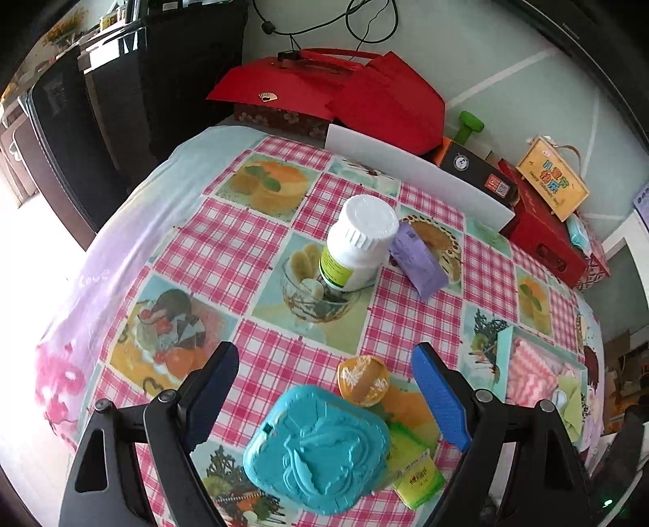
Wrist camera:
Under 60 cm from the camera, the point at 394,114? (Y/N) Y
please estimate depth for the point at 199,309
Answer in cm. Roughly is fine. 23
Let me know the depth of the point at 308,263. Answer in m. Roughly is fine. 0.29
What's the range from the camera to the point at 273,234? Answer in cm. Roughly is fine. 30
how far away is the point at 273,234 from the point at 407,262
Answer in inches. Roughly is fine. 7
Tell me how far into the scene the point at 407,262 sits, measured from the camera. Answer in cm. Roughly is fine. 30
